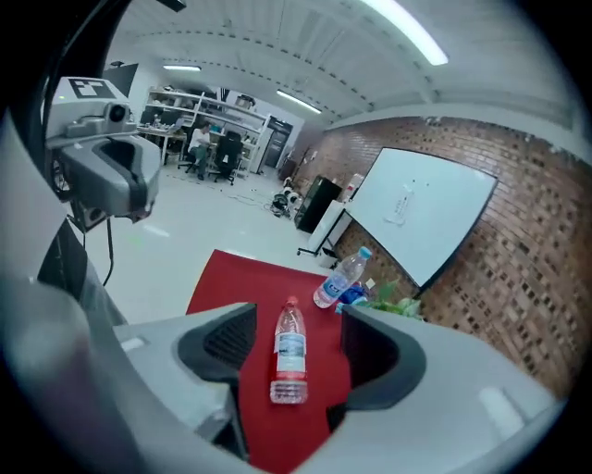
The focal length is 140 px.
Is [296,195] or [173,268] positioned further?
[296,195]

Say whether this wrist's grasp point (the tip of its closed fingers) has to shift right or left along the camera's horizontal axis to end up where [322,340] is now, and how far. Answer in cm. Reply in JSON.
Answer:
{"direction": "right", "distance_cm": 7.7}

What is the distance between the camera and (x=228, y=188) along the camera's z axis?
9.784ft

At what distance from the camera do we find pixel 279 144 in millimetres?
5415

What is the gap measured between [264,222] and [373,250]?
177.0 cm

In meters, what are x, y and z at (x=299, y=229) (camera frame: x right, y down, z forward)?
(0.062, -0.137, 2.770)

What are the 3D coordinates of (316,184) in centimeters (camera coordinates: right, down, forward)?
(37.5, -93.1, 242.6)

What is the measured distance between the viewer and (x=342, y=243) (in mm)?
2064

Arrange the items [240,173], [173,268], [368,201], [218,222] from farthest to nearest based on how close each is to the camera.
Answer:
[240,173] > [218,222] > [368,201] > [173,268]

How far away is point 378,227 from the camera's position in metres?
1.190

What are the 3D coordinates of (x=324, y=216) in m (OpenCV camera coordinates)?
(0.439, -0.311, 2.143)

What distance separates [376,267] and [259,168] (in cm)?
545.3

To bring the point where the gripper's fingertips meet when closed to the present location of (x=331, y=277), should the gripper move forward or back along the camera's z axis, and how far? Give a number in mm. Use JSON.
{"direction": "forward", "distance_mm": 282}

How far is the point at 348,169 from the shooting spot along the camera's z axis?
2.400 metres

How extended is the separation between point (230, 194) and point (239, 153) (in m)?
0.979

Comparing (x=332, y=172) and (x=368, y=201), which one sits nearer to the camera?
(x=368, y=201)

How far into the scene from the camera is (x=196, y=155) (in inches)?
97.79

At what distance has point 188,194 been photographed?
81.28 inches

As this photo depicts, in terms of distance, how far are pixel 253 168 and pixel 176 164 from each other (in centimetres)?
283.0

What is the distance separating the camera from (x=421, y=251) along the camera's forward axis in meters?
0.789

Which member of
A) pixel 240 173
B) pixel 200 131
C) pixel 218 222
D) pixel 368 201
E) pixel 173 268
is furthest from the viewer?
pixel 240 173

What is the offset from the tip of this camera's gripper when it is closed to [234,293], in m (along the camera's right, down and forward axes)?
(-0.150, 0.095, 0.217)

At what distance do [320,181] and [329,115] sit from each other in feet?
9.715

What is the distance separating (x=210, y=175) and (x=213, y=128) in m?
1.451

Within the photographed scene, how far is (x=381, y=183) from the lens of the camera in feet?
4.122

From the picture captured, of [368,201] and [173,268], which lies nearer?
[173,268]

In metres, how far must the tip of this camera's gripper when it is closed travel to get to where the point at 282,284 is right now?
0.330
